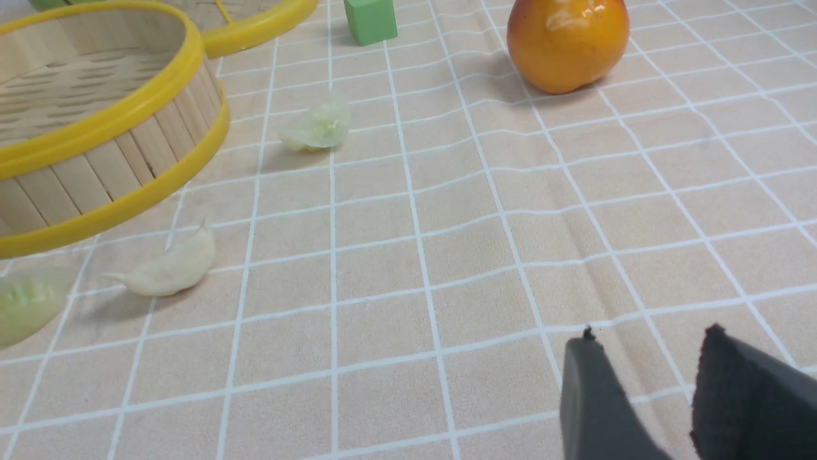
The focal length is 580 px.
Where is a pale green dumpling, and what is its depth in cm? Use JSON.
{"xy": [316, 131], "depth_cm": 39.4}
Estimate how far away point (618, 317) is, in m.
0.263
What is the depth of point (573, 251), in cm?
29.6
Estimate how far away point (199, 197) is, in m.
0.372
